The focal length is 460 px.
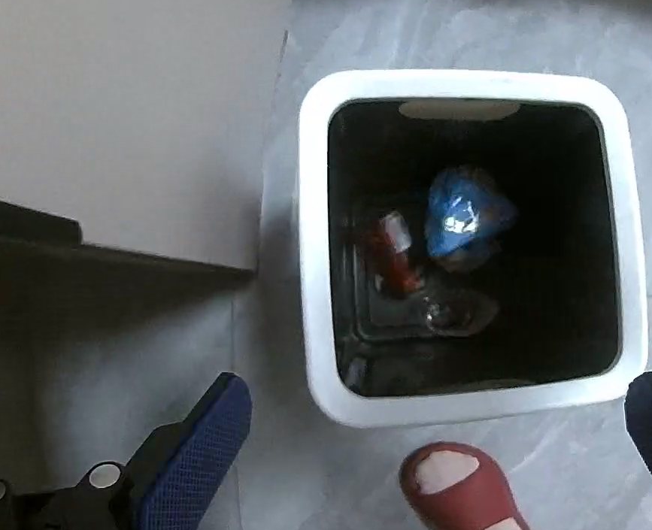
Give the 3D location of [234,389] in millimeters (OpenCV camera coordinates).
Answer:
(-23, 30, 110)

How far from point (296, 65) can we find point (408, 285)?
1.071 ft

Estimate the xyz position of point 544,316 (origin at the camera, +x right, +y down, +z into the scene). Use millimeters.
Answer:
(196, 49, 384)

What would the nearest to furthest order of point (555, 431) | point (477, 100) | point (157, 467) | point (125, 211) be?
point (157, 467) → point (125, 211) → point (477, 100) → point (555, 431)

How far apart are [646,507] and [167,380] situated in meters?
0.697

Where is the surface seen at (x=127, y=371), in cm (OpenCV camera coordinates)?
(-27.2, 14.0, 56.9)

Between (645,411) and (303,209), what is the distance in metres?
0.204

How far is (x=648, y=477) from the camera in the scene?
0.490 metres

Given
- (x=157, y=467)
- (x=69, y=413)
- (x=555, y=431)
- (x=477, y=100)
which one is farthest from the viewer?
(x=69, y=413)

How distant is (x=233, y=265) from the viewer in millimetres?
406

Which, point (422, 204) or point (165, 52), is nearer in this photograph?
point (165, 52)

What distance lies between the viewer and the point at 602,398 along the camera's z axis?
0.234 meters

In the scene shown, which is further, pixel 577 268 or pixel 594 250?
pixel 577 268

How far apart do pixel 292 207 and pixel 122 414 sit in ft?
1.195

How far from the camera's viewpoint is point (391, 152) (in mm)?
381

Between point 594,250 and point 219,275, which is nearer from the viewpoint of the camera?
point 594,250

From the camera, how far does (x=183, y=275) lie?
0.568 metres

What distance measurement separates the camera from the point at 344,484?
0.535 m

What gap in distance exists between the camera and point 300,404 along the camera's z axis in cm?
54.6

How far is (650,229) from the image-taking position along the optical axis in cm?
51.2

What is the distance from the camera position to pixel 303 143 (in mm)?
258

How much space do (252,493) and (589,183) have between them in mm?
527

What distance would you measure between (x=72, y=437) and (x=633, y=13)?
3.525ft
